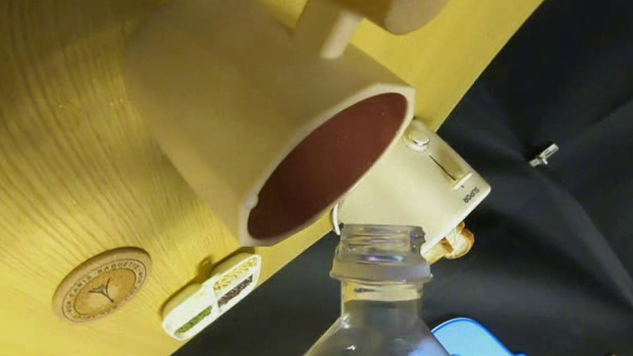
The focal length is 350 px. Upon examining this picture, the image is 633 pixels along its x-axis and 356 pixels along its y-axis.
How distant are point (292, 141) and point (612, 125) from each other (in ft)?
3.673

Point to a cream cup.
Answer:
(224, 105)

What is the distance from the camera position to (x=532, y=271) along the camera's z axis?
2.634ft

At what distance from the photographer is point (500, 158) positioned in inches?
40.56

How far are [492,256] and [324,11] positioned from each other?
0.908 m

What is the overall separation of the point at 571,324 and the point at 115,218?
1.092 metres

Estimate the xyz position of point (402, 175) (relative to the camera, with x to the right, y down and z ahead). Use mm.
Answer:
(107, -6, 427)

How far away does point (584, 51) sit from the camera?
2.348 feet

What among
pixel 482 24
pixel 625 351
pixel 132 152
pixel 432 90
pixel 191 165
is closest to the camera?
pixel 191 165

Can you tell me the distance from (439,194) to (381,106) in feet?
1.044

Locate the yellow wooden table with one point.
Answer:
(13, 158)

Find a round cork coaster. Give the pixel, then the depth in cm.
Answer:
(103, 285), 19.1 cm

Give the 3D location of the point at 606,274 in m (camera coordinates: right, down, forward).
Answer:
(0.990, 0.326, 0.844)

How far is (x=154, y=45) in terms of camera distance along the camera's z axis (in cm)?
10.8

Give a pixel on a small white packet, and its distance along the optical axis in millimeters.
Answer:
(212, 294), 340 millimeters

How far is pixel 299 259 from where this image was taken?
2.386ft

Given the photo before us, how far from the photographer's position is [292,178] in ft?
0.446

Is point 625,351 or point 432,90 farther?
point 625,351

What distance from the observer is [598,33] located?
2.137ft

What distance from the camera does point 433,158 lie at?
1.429 feet

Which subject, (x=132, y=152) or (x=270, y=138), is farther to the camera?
(x=132, y=152)
